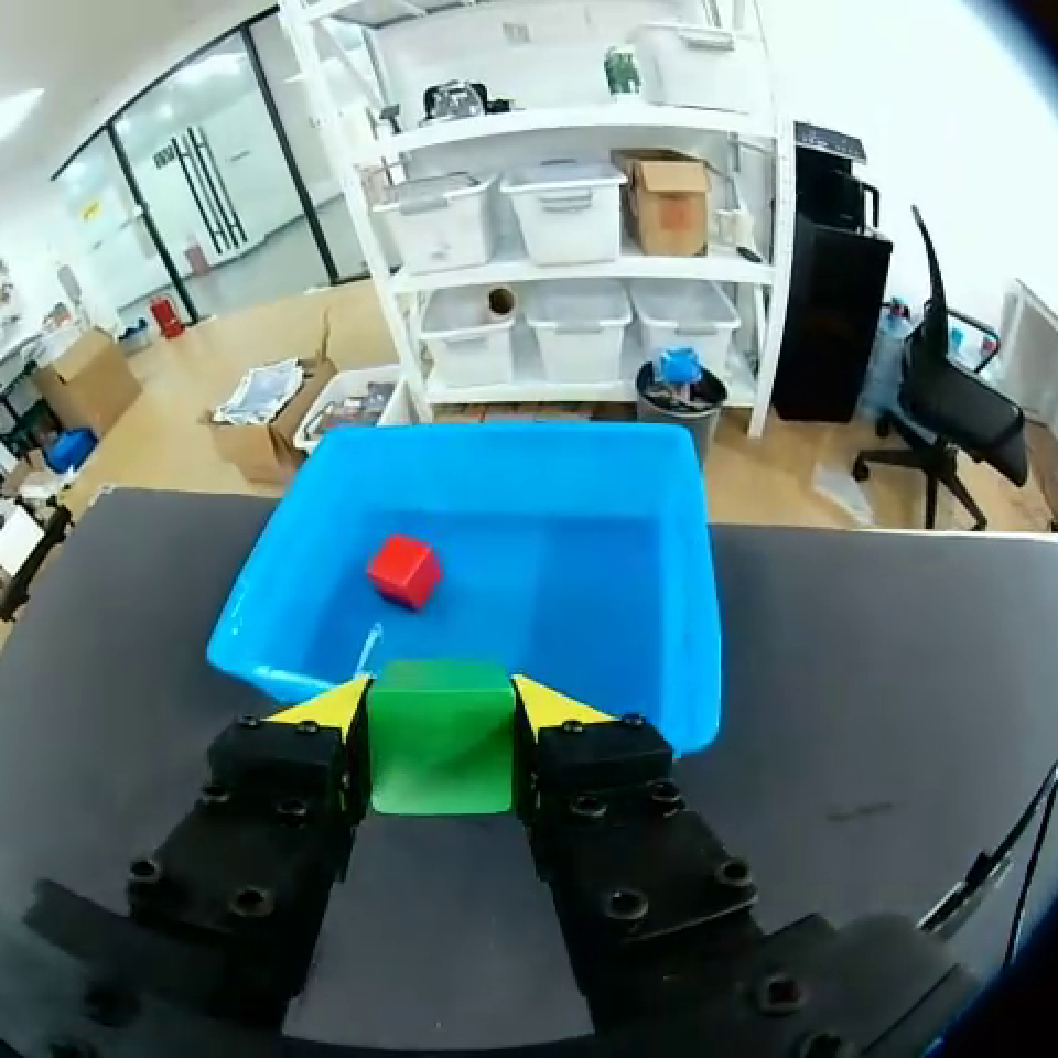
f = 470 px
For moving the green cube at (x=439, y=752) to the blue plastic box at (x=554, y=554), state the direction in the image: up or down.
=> Up
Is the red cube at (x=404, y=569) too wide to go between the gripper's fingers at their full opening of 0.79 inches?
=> Yes
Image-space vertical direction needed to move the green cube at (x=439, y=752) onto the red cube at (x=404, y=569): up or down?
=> Up
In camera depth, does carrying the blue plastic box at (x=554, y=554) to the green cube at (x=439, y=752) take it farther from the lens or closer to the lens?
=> Closer
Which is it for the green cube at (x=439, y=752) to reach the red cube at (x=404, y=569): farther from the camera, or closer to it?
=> Farther
